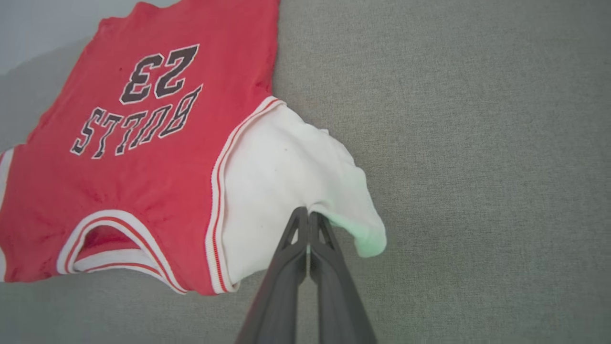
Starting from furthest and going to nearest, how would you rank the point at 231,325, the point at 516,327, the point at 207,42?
the point at 207,42 > the point at 231,325 > the point at 516,327

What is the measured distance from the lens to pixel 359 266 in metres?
0.19

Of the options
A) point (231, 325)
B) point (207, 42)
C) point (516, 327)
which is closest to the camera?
point (516, 327)

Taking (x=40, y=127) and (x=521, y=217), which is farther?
(x=40, y=127)

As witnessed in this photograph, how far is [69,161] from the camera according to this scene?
0.24 meters

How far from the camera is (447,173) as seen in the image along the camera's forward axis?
0.19 metres

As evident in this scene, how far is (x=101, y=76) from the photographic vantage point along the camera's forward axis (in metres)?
0.29

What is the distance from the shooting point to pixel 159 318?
0.22m

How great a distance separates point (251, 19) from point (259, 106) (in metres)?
0.15

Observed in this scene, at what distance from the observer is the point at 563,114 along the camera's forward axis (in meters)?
0.19

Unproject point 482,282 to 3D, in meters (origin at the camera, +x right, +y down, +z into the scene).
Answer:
(0.134, 0.083, 0.173)

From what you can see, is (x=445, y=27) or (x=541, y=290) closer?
(x=541, y=290)

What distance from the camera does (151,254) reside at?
182mm

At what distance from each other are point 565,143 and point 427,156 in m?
0.11

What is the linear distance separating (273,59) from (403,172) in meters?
0.17

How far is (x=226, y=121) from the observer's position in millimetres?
212

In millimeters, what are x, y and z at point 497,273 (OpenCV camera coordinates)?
(145, 76, 172)

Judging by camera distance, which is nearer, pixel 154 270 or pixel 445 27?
pixel 154 270

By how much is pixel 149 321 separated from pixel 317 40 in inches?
13.08

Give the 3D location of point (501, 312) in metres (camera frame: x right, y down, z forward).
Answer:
(0.145, 0.103, 0.166)

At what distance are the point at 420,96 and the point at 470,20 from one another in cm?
10.8

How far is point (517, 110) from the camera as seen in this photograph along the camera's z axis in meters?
0.20

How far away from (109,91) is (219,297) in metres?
0.27
